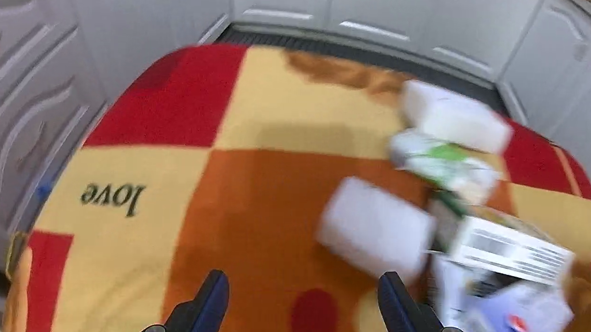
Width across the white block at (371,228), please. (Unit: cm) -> 6
